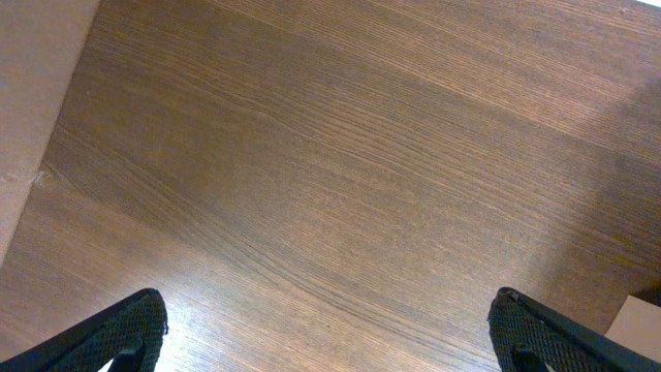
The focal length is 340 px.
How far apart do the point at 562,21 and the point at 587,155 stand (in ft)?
0.471

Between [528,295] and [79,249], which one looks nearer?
[528,295]

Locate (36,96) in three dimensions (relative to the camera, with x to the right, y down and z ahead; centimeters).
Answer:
(-36.4, -11.2, 40.9)

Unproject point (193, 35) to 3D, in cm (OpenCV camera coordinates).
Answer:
(-16.6, -18.2, 40.1)

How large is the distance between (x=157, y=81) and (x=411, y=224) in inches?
13.63

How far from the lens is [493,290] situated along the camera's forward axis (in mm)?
353

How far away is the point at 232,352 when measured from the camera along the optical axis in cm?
38.9

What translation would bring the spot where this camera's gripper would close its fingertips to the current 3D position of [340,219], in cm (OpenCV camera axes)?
(1.0, 0.2, 28.0)

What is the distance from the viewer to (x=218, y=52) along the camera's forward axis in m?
0.396

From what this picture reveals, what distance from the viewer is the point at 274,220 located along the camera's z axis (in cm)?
38.4

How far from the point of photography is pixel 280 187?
1.260ft

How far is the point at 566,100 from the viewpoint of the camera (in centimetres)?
34.7

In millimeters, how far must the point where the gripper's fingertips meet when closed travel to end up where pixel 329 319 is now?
302

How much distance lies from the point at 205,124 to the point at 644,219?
484 mm

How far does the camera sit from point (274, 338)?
15.07 inches

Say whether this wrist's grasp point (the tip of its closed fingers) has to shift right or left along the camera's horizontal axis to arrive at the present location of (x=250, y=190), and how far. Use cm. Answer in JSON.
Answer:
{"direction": "left", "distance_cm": 9.3}

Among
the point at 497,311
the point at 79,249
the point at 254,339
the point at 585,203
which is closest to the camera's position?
the point at 497,311

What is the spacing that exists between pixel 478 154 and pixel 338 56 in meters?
0.189

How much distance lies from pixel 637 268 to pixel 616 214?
0.189 ft

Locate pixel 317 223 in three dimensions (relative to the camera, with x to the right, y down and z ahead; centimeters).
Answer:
(-1.6, 4.1, 37.8)

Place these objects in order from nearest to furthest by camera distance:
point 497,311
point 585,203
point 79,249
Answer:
1. point 497,311
2. point 585,203
3. point 79,249

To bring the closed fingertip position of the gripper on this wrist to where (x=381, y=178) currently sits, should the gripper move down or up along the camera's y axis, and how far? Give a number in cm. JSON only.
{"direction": "up", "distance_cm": 4.3}

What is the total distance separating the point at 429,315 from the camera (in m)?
0.361

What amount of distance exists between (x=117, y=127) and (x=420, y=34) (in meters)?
0.378

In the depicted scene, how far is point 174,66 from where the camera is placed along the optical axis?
40.3cm

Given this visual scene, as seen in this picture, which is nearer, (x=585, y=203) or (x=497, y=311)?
(x=497, y=311)

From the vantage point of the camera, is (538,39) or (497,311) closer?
(497,311)
